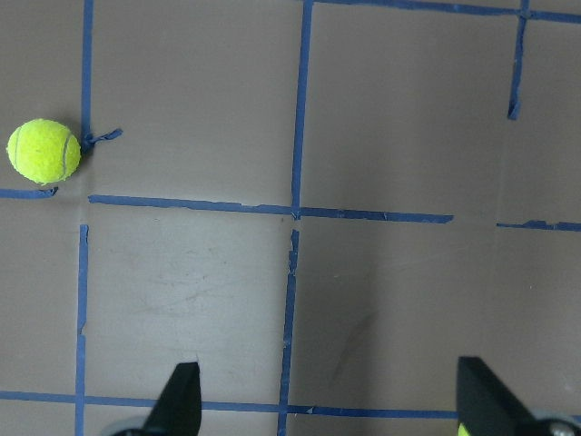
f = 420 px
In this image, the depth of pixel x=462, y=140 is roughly 19.0 in.
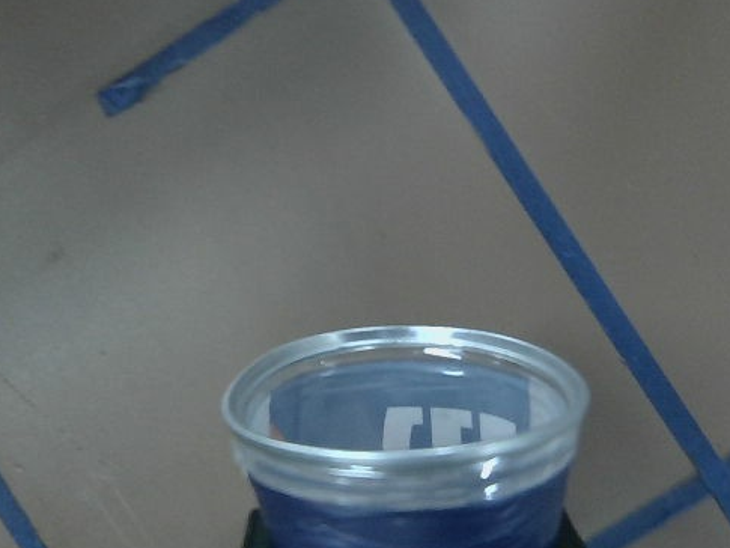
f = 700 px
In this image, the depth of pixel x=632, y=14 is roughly 10.3 in.
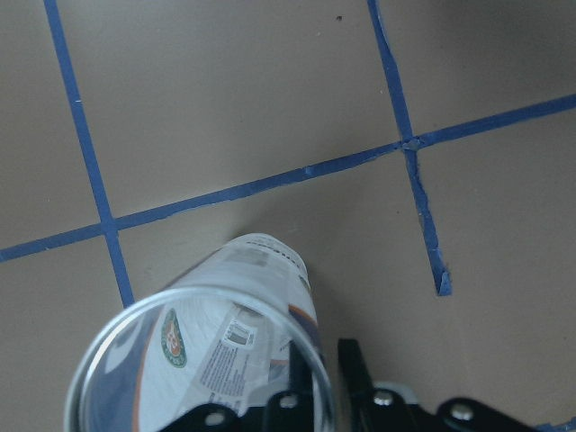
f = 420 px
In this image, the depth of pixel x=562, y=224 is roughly 12.2 in.
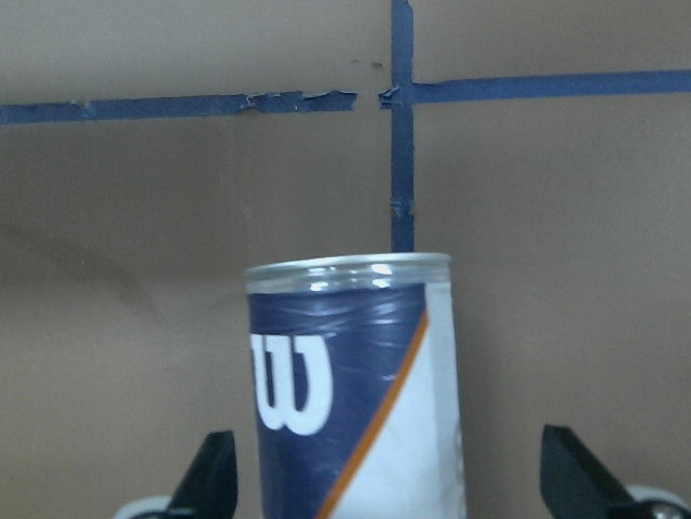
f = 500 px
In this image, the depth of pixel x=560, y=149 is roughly 8.6 in.
